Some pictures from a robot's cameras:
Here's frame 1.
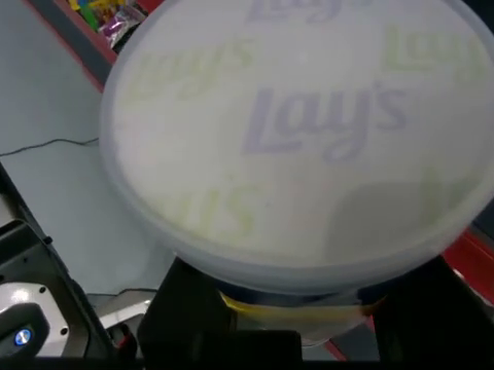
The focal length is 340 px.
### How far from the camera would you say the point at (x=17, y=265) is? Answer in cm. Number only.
45.0

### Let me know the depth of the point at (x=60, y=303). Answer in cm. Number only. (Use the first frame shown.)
44.5

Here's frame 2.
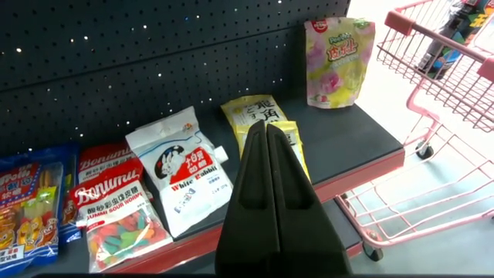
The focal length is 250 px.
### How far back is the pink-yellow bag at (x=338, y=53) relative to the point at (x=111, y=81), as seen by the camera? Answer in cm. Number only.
8.5

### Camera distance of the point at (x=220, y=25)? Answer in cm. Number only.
50.9

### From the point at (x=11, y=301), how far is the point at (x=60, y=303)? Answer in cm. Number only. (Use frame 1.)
5.1

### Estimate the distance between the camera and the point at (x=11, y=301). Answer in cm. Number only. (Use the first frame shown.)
42.4

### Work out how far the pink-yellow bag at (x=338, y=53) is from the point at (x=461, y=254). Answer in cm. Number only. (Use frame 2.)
87.7

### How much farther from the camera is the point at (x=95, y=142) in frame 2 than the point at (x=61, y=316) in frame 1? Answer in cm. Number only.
12.6

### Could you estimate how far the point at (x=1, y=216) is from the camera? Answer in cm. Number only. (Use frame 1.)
46.6

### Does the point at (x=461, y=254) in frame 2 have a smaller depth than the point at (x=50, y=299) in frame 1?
no

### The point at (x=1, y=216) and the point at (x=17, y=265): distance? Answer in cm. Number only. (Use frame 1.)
7.1

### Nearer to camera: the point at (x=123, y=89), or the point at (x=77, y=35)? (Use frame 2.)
point at (x=77, y=35)

